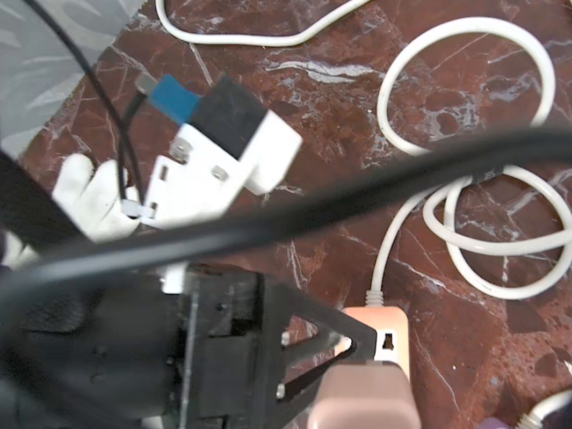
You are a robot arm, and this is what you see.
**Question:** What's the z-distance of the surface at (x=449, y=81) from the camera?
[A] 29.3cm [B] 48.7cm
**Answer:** [A]

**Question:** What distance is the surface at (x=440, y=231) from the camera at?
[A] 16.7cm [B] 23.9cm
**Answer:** [B]

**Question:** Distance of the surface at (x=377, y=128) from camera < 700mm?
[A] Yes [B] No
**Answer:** [A]

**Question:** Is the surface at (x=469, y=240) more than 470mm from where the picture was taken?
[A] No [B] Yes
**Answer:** [A]

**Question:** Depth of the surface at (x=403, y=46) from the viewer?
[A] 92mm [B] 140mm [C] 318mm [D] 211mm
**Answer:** [C]

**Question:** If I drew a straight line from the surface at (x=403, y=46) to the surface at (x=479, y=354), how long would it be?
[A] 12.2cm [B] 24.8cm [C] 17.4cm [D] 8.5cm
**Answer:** [B]

